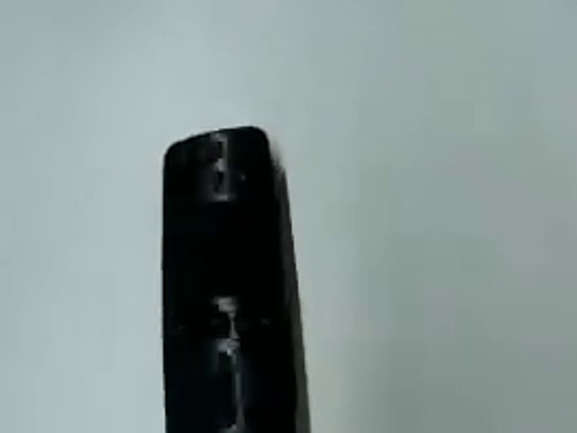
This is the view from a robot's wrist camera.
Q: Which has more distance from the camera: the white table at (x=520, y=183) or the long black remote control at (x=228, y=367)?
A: The white table
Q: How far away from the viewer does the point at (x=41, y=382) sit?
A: ~13.6 cm
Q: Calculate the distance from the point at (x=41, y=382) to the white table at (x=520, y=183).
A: ~19.6 cm
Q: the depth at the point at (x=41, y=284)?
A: ~15.2 cm
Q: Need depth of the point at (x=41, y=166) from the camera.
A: ~17.5 cm
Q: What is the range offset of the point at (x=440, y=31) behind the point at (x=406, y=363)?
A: ~6.4 cm
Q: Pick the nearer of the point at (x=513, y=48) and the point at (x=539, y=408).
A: The point at (x=539, y=408)
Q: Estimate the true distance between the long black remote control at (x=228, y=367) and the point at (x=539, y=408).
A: ~10.6 cm
